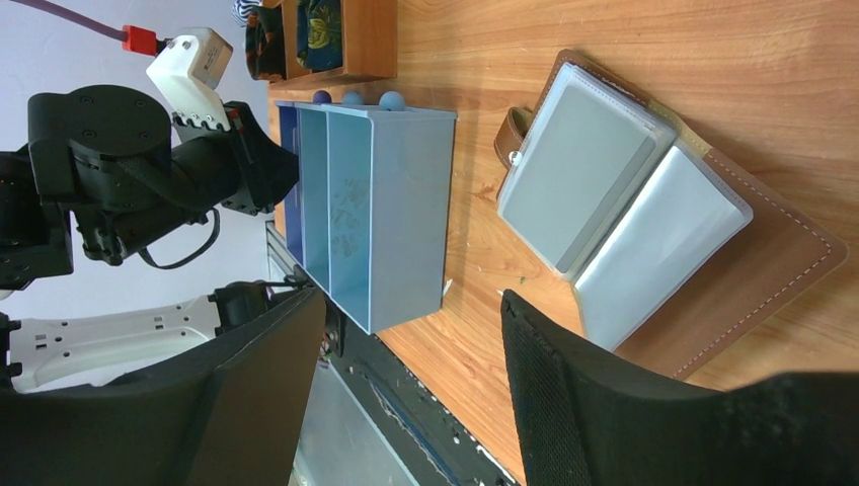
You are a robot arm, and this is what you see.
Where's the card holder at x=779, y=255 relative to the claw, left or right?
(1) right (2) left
1
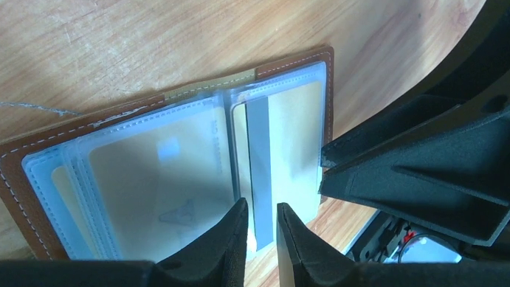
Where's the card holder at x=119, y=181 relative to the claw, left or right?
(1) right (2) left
2
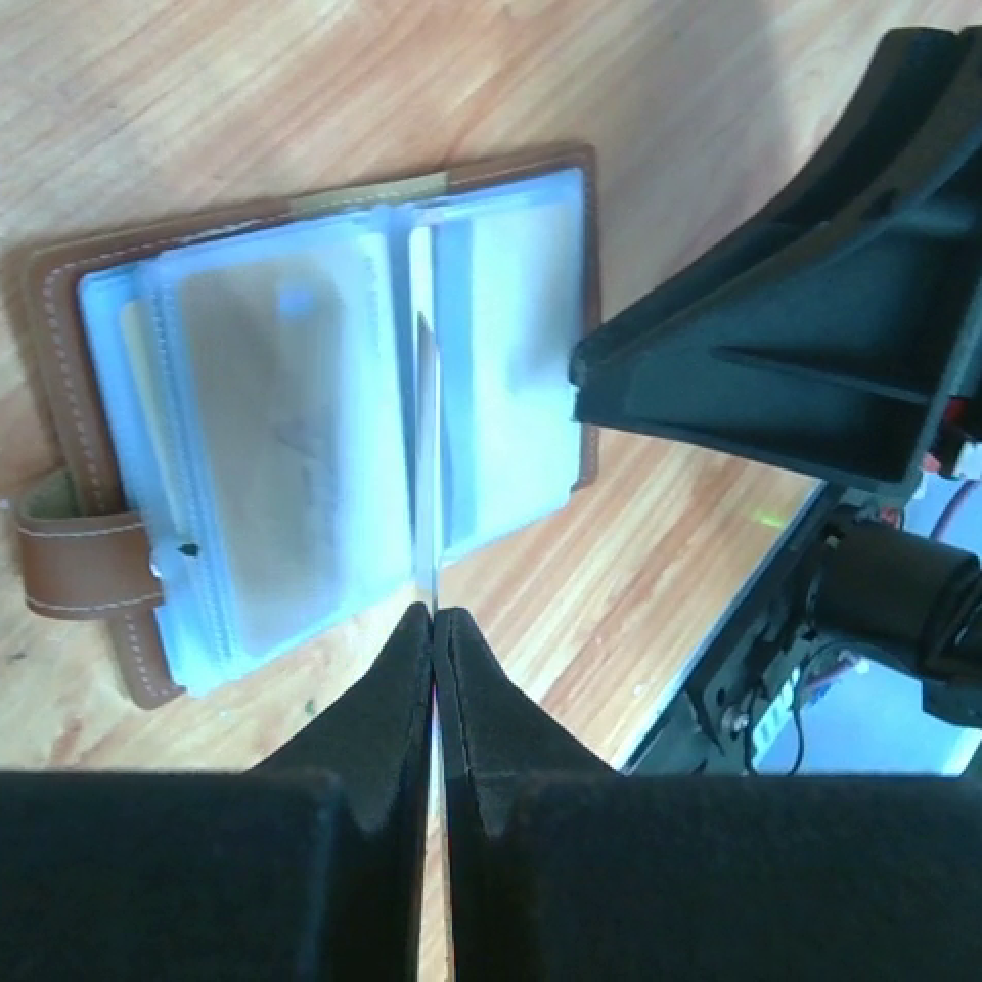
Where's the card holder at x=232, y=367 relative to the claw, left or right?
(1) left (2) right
1
